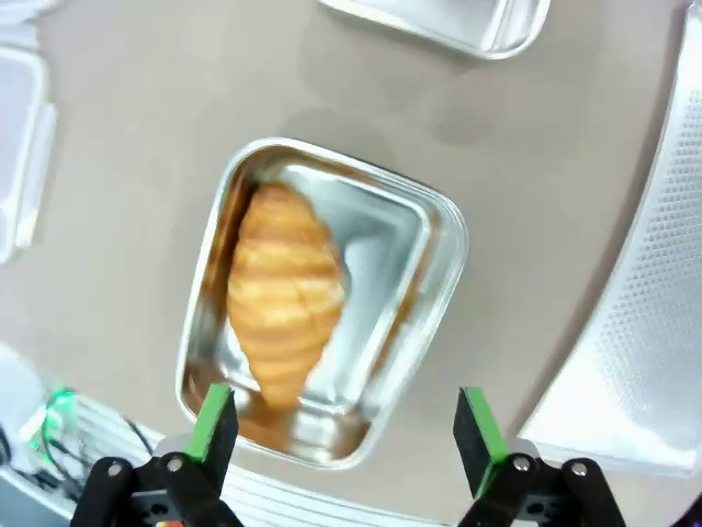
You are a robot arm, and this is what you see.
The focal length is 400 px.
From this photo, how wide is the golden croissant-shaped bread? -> 68 mm.
